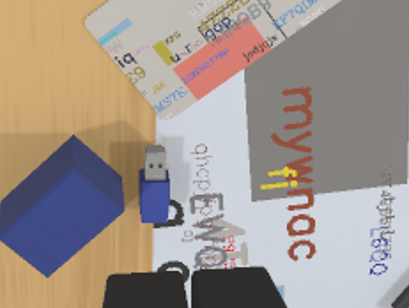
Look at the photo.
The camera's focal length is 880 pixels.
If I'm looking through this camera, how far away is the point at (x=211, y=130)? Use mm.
353 mm.

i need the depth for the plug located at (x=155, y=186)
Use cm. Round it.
Around 35 cm.

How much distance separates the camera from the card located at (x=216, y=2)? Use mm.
327 mm from the camera.

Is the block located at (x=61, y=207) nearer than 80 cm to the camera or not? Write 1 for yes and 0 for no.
1

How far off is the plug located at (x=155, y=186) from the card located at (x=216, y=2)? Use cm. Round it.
About 8 cm apart.

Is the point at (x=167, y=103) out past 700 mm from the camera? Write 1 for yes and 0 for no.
0

